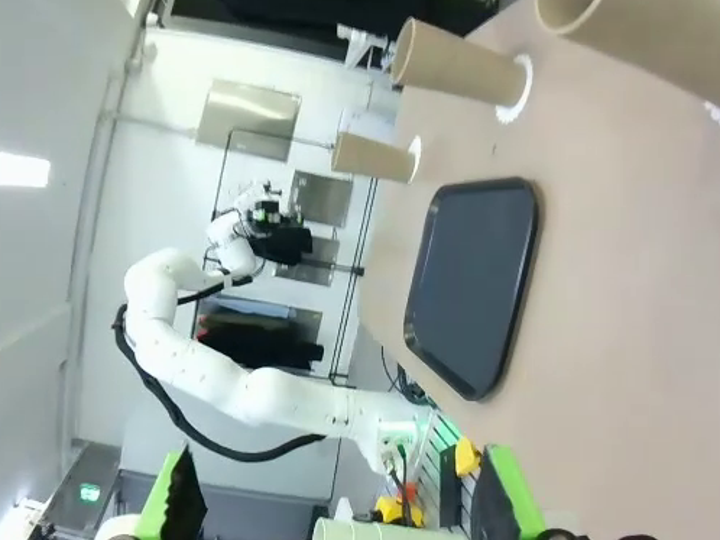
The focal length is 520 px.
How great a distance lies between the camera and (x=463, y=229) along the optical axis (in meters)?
0.722

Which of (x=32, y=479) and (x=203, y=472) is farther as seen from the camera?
(x=203, y=472)

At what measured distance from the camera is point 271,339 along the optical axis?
4.186 m

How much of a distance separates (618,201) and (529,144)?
19.6cm

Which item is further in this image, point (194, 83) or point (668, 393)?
point (194, 83)

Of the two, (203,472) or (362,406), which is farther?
(203,472)

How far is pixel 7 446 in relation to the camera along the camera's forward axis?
269.6cm

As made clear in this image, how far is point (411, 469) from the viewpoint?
3.421 feet

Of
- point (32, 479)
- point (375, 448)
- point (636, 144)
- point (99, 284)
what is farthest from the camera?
point (99, 284)

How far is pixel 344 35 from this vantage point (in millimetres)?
3614

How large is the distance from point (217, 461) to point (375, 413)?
3.740 m

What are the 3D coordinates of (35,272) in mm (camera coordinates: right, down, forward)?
(-2102, -16, 2966)

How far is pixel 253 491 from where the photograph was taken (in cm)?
441.7

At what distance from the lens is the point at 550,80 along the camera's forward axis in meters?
0.561

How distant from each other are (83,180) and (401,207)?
132.40 inches

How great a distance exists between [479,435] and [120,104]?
427.0 centimetres

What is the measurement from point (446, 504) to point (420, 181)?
59.5 centimetres

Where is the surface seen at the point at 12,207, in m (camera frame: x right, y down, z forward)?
(-1.930, -0.386, 2.478)

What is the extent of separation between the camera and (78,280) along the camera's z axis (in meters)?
3.748

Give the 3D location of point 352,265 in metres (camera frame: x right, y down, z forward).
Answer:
(-0.066, -0.038, 4.444)

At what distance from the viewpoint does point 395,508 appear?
97.5cm

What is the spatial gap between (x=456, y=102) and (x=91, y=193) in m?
3.647

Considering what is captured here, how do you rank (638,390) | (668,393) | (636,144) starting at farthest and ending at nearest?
(636,144) > (638,390) > (668,393)
